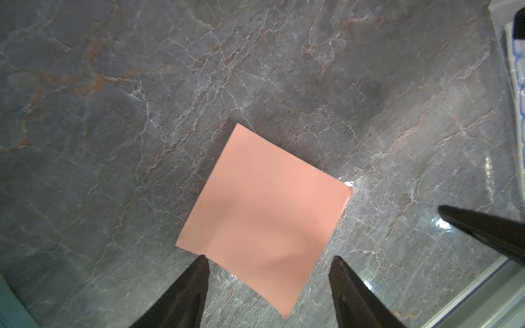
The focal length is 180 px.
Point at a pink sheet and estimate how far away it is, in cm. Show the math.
Position in the image: (268, 207)
Endpoints: (202, 189), (321, 252)
Span in the image = √((321 − 202)² + (252 − 189)²) = 135 px
Actual span ≈ 8.2 cm
Depth = focal length × actual span / span in the image = 180 × 8.2 / 135 = 10.9 cm
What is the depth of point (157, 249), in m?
0.12
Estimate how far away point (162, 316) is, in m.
0.06
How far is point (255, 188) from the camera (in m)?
0.11
